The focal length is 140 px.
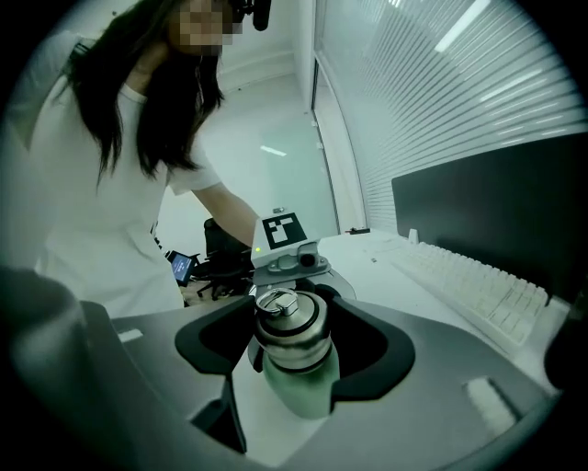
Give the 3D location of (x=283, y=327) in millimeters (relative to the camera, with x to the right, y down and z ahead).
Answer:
(-8, 68, 84)

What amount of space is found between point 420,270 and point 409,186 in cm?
29.5

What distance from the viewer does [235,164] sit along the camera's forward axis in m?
1.76

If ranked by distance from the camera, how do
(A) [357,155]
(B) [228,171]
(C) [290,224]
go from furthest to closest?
1. (B) [228,171]
2. (A) [357,155]
3. (C) [290,224]

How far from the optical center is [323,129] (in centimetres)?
153.2

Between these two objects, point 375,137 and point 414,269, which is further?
point 375,137

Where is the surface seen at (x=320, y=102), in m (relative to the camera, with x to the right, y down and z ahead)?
(0.301, -1.542, 1.314)

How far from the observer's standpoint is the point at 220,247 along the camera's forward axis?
1.57 meters

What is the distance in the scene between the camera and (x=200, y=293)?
5.266 feet

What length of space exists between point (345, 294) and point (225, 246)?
1.68 m

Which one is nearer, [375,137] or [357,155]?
[375,137]

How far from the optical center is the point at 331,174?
1648mm

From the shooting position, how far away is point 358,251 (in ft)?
1.60

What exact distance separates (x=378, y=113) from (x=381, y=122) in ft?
0.16

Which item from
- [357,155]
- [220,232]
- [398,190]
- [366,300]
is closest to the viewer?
[366,300]

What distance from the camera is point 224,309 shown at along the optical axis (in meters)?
0.08

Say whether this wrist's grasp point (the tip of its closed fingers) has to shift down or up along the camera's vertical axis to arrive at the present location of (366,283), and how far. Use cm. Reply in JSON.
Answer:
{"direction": "down", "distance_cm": 7.3}

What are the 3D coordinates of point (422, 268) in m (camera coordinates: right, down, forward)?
(0.287, 0.087, 0.242)

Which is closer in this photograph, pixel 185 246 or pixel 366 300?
pixel 366 300

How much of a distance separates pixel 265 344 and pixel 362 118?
2.971ft

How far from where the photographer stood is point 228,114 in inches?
64.81

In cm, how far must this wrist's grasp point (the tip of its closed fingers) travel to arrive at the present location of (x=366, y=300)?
21.5

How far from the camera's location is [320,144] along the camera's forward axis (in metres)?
1.62

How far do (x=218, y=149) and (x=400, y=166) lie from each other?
88.55 inches

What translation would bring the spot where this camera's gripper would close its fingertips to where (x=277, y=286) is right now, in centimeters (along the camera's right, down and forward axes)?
(-1.5, 1.6, 5.3)

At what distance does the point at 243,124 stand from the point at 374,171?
198.2 cm

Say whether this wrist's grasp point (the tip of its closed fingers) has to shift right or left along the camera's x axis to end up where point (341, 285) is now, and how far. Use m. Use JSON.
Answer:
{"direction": "right", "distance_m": 0.063}
